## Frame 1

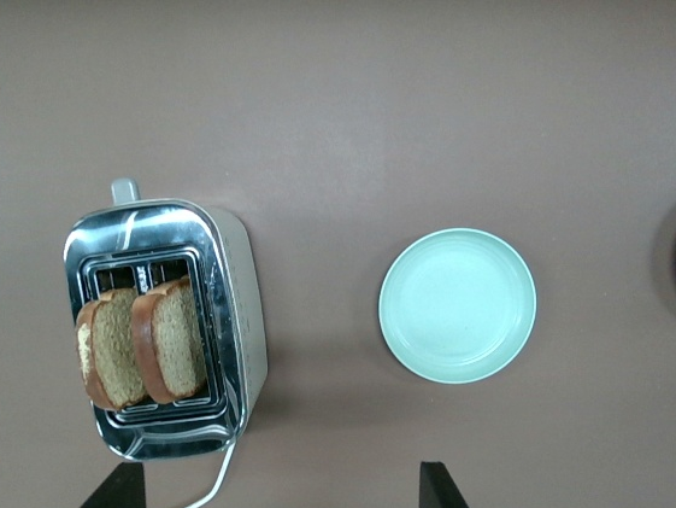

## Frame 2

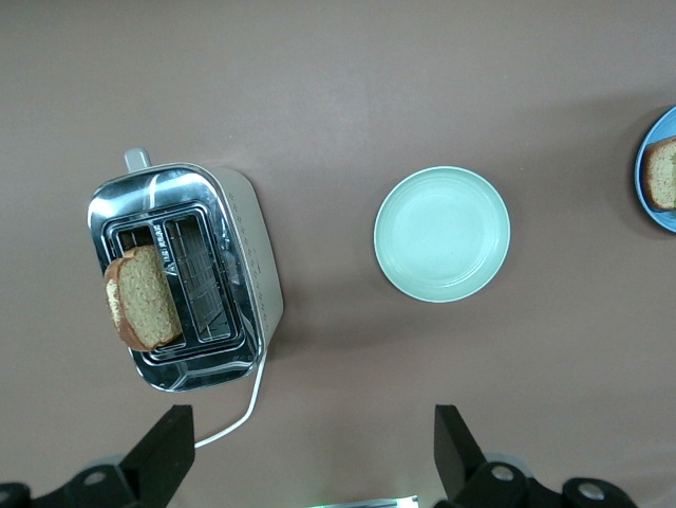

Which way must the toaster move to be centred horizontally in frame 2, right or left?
Right
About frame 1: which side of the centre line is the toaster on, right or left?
Left
